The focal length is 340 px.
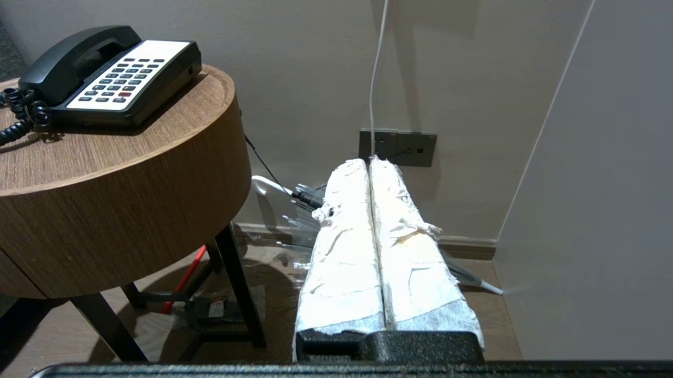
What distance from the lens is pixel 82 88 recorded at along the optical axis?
16.63 inches

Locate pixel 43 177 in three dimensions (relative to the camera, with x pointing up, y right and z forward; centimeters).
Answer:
(1.6, -29.3, 33.7)

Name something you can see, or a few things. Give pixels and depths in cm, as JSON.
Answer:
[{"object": "keys", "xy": [119, 82], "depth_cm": 43.1}]

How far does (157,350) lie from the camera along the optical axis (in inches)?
31.48

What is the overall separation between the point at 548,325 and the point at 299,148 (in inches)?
25.72

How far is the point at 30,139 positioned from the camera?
15.39 inches

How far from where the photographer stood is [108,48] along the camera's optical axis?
479 mm

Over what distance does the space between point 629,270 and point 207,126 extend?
59.6cm

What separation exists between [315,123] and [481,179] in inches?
16.71

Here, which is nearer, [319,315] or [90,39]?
[319,315]

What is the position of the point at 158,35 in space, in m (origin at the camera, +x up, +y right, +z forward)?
(0.319, -0.360, 0.681)

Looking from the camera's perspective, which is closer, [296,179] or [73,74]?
[73,74]

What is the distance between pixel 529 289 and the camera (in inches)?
30.02

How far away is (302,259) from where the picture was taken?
3.167ft

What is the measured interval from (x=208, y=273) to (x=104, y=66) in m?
0.628

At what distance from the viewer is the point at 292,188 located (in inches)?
36.08

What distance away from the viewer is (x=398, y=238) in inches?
3.33
